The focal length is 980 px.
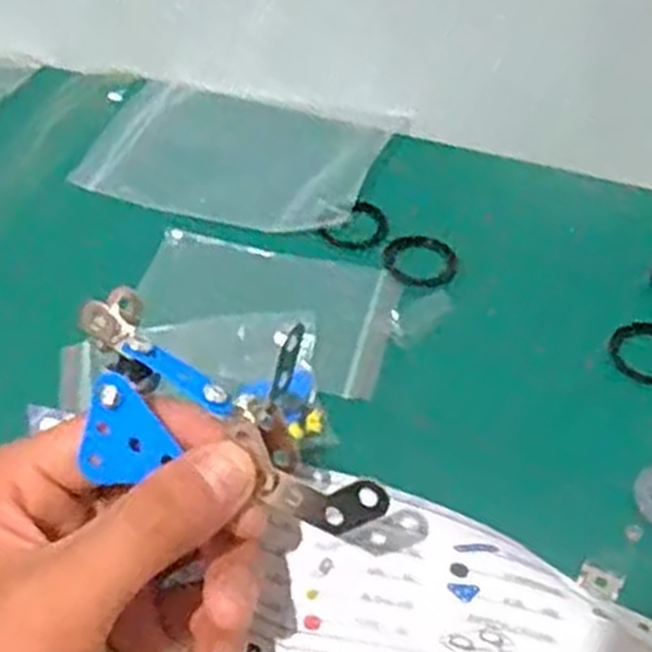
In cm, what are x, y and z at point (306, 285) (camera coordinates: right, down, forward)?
(-1.0, -2.0, 49.0)

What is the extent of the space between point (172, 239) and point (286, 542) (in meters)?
0.274

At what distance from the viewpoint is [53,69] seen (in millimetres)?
646

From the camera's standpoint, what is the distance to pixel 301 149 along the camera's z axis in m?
0.568

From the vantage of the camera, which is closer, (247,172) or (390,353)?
(390,353)

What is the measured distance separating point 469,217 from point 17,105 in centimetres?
29.5

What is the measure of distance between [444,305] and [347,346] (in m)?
0.061

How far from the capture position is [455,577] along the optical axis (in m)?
0.269

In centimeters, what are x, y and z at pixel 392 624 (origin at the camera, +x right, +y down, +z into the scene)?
(1.8, 8.2, 27.1)

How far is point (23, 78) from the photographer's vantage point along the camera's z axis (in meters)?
0.634

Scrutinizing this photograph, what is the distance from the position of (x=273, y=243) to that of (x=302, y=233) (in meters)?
0.018

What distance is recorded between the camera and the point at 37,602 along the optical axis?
22.2 centimetres

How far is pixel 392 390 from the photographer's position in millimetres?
455

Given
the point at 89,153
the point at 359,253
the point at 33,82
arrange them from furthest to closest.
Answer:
the point at 33,82, the point at 89,153, the point at 359,253

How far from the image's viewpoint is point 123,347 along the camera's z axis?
0.808ft

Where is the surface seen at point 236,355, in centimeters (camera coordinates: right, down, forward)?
(-4.1, 1.4, 45.4)

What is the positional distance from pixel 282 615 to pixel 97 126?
400mm

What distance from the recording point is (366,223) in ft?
1.743

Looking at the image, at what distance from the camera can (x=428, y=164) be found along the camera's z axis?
56.3 centimetres

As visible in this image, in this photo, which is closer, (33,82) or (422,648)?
(422,648)

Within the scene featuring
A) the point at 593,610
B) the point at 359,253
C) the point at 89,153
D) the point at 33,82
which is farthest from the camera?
the point at 33,82

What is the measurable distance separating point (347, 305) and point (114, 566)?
0.273 meters

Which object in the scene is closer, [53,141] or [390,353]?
[390,353]
